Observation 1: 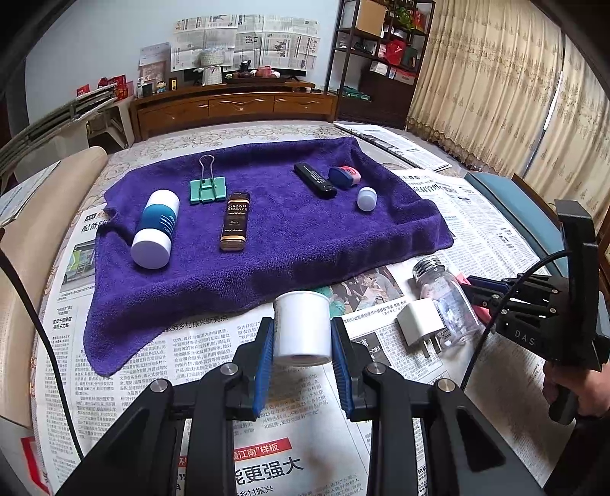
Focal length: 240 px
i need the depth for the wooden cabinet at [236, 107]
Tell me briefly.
About 1561 mm from the camera.
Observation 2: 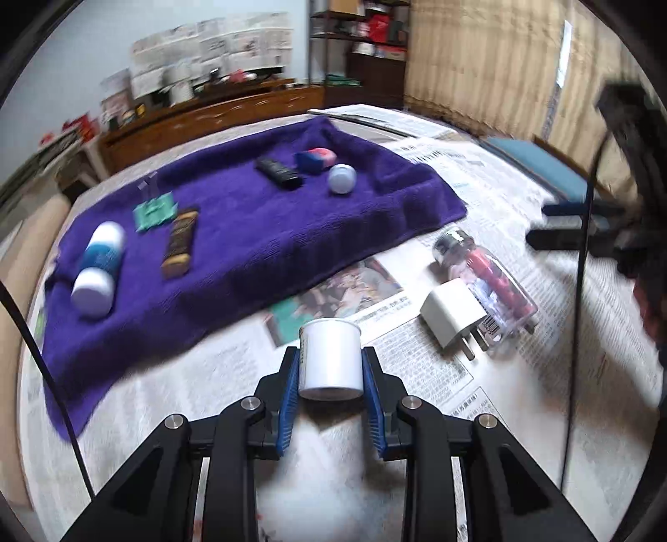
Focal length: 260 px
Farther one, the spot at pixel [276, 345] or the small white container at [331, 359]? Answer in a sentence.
The spot at pixel [276, 345] sits farther back.
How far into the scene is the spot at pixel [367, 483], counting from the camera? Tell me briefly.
Roughly 92 mm from the viewpoint.
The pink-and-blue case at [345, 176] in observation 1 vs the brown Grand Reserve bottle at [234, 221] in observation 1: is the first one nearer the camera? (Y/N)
N
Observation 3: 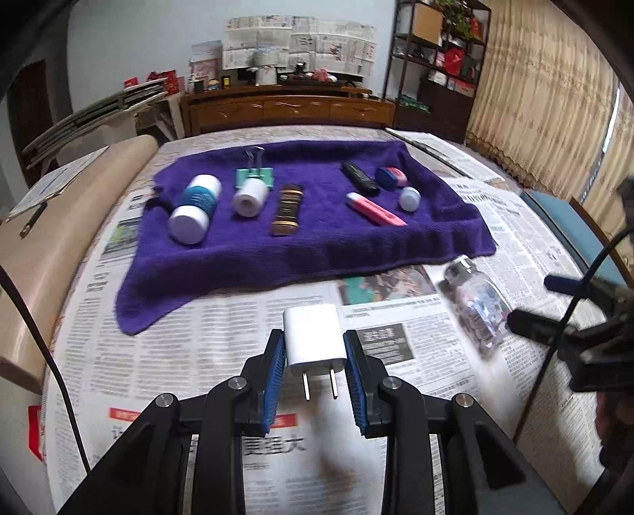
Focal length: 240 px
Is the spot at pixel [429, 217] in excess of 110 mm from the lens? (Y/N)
Y
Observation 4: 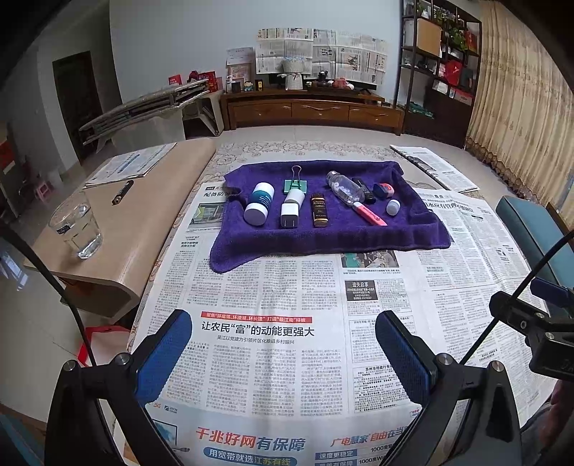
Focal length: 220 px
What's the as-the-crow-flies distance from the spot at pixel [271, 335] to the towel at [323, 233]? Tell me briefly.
Roughly 145 mm.
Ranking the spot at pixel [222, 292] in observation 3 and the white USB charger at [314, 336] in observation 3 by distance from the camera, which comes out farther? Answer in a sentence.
The more distant is the spot at pixel [222, 292] in observation 3.
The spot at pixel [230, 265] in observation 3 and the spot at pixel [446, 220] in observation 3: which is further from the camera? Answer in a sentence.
The spot at pixel [446, 220] in observation 3 is the more distant one.
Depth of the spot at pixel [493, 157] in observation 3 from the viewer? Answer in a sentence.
I'd say 1838 mm.
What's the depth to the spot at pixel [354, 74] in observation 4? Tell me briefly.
Depth: 1537 mm.
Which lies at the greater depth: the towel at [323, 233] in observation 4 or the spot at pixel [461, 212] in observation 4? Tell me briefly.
Farther: the spot at pixel [461, 212] in observation 4
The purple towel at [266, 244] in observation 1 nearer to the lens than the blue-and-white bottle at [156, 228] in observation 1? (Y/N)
N
